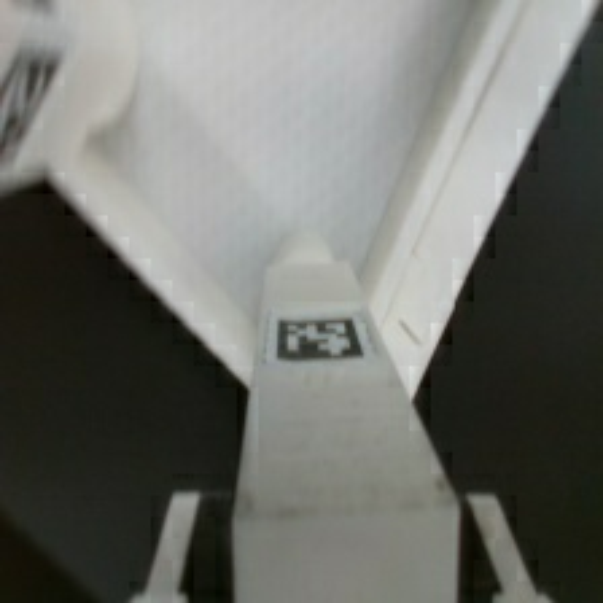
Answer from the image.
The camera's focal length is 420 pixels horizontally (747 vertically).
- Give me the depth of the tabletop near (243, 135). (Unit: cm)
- 17.9 centimeters
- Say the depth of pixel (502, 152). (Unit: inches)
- 6.3 inches
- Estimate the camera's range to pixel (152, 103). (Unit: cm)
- 17.5 centimeters
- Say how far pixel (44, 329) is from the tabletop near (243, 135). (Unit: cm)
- 10.1 centimeters
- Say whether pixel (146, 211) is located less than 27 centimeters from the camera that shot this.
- Yes
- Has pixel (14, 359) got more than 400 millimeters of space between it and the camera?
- No
